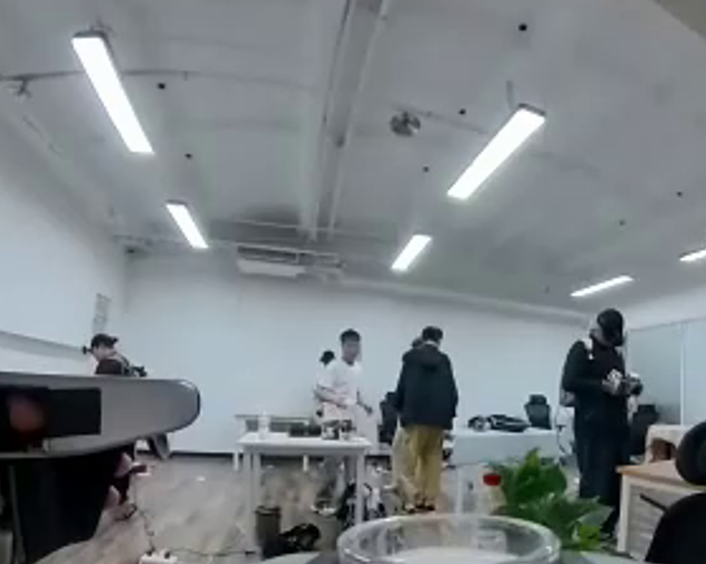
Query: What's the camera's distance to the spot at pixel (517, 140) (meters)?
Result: 2.467 meters
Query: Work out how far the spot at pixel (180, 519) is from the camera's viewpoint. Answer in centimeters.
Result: 296.9 centimeters
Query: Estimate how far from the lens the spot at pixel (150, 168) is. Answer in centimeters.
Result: 447.4 centimeters
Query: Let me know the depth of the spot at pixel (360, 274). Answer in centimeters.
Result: 649.8 centimeters
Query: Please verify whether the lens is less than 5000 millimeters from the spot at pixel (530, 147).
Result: yes
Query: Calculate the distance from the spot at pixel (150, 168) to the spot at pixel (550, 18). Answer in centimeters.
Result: 425.5 centimeters
